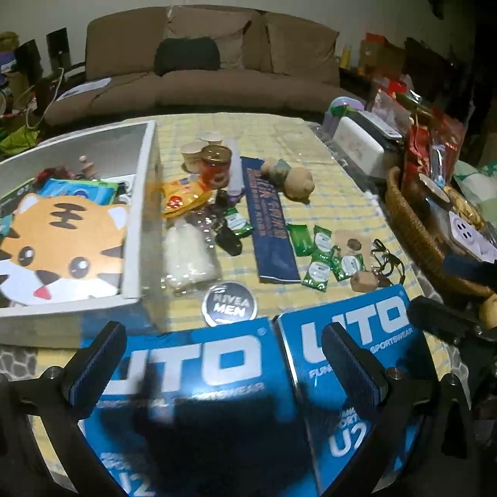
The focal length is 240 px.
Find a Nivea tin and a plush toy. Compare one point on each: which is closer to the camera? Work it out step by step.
Nivea tin: at (229, 304), depth ≈ 24.1 cm
Plush toy: at (291, 178), depth ≈ 35.4 cm
Compare the depths: 24.1 < 35.4
Closer to the camera: Nivea tin
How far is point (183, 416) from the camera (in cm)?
13.7
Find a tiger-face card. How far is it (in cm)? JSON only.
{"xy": [65, 245], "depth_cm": 17.4}
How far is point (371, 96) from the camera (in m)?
0.482
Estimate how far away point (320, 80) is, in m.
1.197
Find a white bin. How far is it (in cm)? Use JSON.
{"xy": [138, 214], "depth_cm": 18.5}
